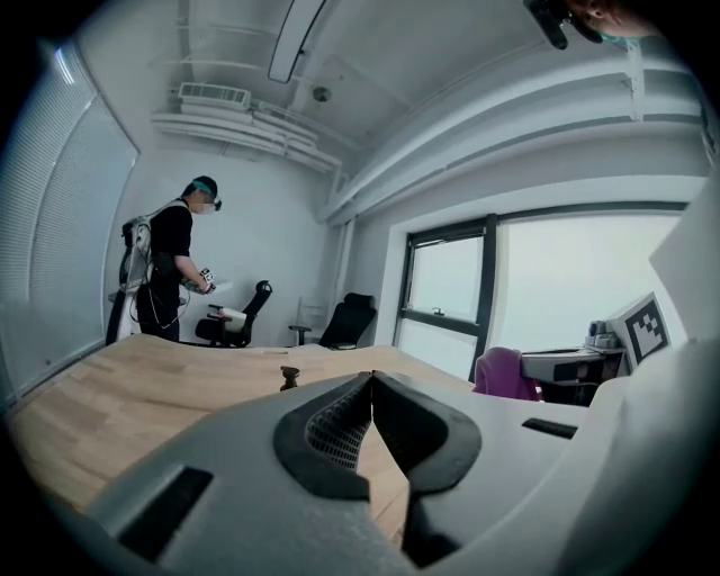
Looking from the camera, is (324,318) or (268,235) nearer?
(268,235)

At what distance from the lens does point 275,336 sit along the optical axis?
2.076 metres

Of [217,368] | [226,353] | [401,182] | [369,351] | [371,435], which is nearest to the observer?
[371,435]

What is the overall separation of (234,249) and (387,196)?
189.0cm

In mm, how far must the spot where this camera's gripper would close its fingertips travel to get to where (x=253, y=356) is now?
714

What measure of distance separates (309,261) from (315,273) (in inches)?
7.55

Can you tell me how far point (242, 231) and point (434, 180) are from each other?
2.215 metres

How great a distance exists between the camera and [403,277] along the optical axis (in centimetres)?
181.1

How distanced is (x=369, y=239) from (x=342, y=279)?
1.980 feet

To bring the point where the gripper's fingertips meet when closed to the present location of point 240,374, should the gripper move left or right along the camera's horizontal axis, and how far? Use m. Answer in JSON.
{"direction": "left", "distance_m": 0.422}

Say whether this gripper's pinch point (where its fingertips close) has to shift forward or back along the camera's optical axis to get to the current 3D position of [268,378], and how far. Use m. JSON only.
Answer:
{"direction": "forward", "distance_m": 0.364}

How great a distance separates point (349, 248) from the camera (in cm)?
213.3

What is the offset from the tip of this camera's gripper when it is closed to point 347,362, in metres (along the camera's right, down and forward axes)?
(-0.096, 0.280, 0.616)

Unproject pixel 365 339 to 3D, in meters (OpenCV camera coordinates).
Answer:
(-0.018, 0.540, 1.771)

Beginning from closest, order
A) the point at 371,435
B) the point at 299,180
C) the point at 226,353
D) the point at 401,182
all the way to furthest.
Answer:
the point at 371,435, the point at 226,353, the point at 401,182, the point at 299,180

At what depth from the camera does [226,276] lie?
173.0 centimetres

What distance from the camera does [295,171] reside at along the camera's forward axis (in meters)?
2.110

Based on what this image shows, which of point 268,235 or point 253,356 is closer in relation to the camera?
point 253,356

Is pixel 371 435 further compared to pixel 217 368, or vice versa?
pixel 217 368

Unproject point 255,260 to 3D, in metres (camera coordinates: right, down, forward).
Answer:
(-1.405, -0.358, 1.926)

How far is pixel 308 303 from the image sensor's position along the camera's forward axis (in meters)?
2.315

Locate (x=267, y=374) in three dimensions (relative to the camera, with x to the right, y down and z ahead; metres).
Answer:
(-0.340, 0.292, 0.498)

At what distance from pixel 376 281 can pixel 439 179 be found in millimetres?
1130

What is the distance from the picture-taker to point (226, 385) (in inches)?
14.60

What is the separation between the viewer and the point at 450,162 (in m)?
0.911

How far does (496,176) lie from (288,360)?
5.227ft

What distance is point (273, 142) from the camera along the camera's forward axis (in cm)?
159.1
